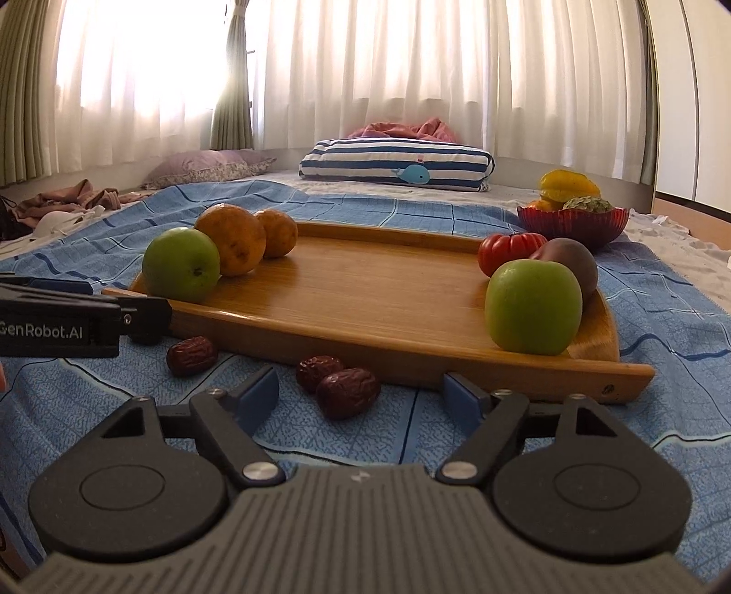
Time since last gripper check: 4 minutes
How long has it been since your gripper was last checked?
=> 4 minutes
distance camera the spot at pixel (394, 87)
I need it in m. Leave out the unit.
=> 1.563
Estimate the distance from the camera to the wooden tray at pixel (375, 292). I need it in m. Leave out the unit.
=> 0.273
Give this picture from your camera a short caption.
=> Fruit on a wooden tray in a curtained room
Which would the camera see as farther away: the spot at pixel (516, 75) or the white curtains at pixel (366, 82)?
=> white curtains at pixel (366, 82)
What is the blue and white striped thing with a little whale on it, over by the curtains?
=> A striped pillow or cushion.
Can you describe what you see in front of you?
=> I see a wooden tray on a blue, bed-like surface, with green, orange and red fruit-like items at its ends. A few wrinkled dark red items lie in front of it, close to my gripper. Behind it are a striped cushion, a red bowl holding more produce, and bright curtained windows.
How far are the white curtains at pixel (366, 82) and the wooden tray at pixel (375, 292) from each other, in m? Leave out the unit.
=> 1.714
